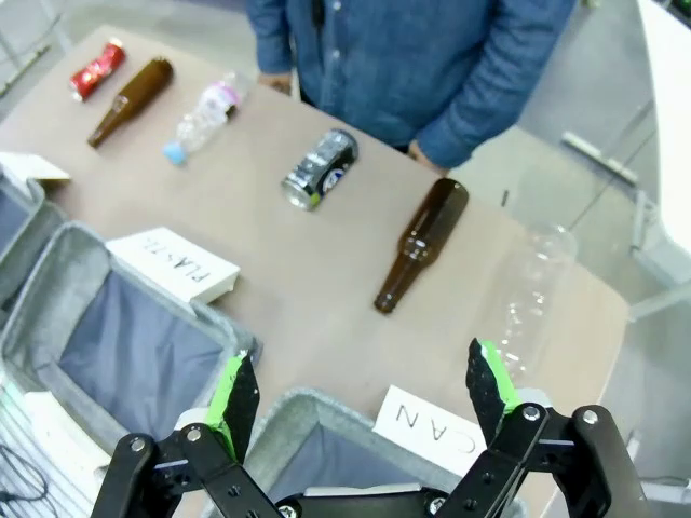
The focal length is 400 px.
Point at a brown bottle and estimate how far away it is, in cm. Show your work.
Pixel: (421, 244)
Endpoints: (400, 236), (436, 258)
Size in pixels = √((436 - 400)² + (258 - 236)²) = 42 px
Real size ≈ 5.1 cm
Depth = focal length × real size / size in pixels = 400 × 5.1 / 42 = 48.6 cm
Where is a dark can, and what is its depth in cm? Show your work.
Pixel: (321, 168)
Endpoints: (291, 203), (350, 134)
Size in pixels = √((350 - 291)² + (203 - 134)²) = 91 px
Real size ≈ 12.3 cm
Depth = focal length × real size / size in pixels = 400 × 12.3 / 91 = 54.1 cm
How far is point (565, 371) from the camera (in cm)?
46.4
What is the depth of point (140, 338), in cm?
45.1
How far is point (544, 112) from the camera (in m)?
1.727
